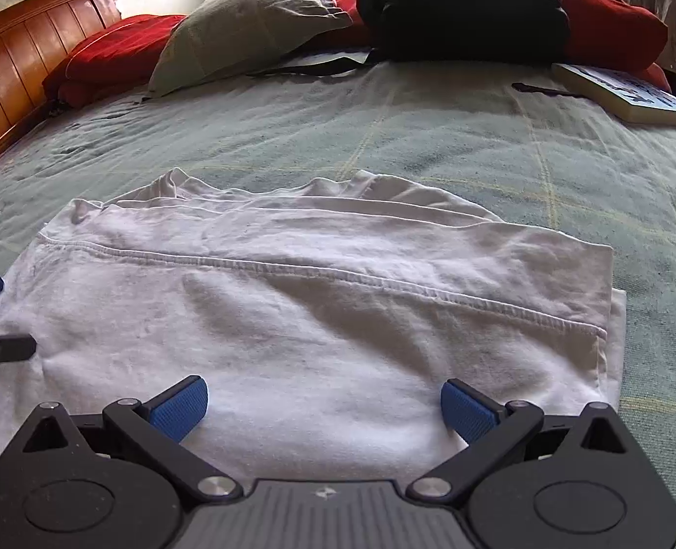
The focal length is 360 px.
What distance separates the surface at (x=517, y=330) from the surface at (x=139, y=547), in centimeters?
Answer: about 15.6 cm
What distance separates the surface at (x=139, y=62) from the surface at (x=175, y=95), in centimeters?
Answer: about 32.4 cm
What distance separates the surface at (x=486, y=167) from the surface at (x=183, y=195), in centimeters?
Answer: about 24.7 cm
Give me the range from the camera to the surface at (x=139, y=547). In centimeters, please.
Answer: about 3.4 cm
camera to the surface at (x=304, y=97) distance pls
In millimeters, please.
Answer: about 432 mm
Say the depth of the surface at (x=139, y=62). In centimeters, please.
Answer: about 73.4 cm
